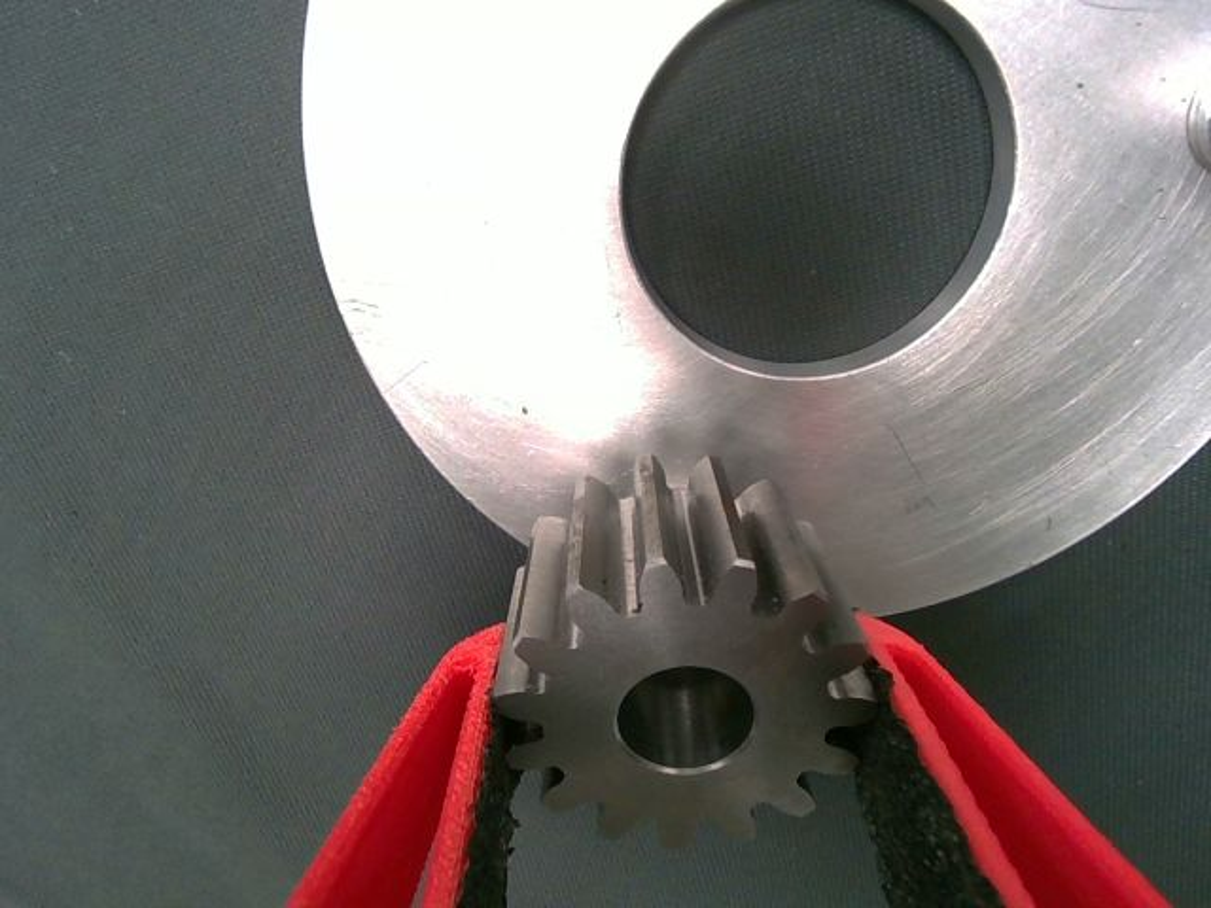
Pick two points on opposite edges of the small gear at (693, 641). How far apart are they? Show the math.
Real size ~ 4.4 cm
Edge pixels: (658, 834), (724, 473)
Apparent size = sqrt((724 - 658)**2 + (834 - 473)**2) = 367 px
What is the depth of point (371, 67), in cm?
9.2
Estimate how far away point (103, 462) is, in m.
0.126
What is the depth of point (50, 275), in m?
0.114
